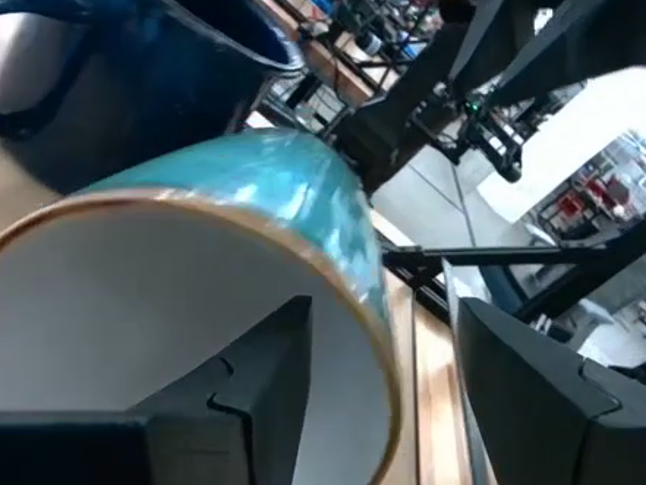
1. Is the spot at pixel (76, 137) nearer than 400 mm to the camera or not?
yes
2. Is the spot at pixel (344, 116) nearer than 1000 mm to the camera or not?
yes
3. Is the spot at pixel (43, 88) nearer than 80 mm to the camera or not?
no
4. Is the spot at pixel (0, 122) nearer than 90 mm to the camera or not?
no
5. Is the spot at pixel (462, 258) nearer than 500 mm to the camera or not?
no
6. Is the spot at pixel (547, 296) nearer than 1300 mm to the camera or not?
yes
